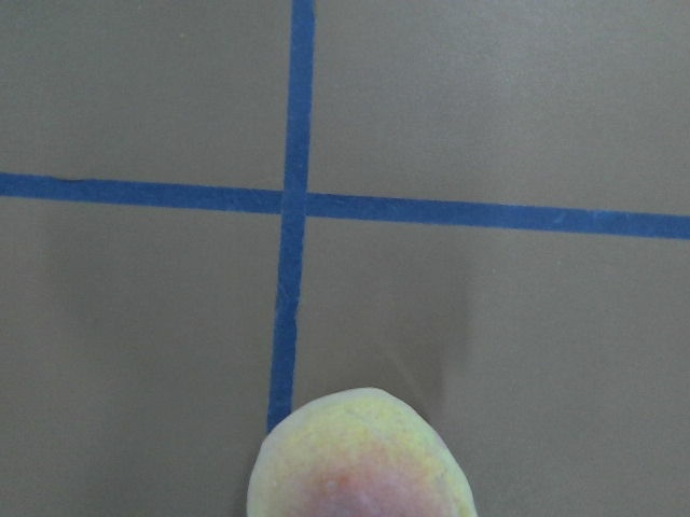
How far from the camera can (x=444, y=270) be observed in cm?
20.4

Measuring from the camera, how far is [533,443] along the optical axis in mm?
202

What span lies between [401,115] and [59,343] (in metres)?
0.170

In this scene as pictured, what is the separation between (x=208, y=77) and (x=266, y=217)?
0.064 meters

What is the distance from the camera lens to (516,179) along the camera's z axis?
0.205 metres

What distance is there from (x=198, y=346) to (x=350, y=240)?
0.250 feet

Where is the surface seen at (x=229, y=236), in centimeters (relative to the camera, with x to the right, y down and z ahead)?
(-4.8, -0.8, 20.6)

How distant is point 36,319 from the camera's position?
0.207m

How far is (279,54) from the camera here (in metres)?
0.207

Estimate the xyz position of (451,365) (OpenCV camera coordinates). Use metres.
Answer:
(0.043, 0.045, 0.203)

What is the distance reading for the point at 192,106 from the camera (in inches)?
8.17

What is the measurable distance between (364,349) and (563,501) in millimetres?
101

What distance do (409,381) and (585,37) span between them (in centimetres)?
16.0

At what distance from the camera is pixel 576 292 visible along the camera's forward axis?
0.666ft

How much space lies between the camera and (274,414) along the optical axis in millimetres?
203

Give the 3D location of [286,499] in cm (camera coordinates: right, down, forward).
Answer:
(-1.7, 7.1, 14.5)

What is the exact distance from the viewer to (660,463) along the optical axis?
0.660 ft

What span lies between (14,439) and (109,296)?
0.071m
